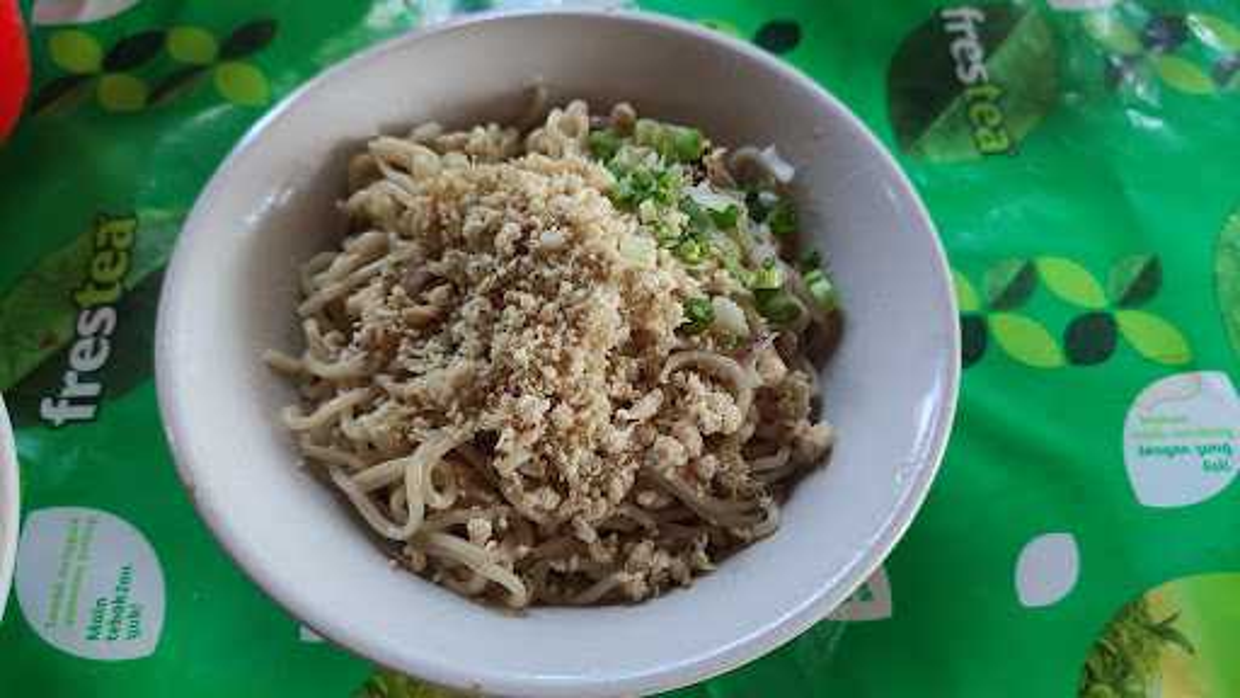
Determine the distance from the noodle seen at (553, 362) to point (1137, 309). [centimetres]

17.4 cm.

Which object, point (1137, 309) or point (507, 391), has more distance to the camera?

Point (1137, 309).

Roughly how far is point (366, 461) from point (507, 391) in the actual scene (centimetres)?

4.1 cm.

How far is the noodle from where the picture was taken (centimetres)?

40.3 cm.

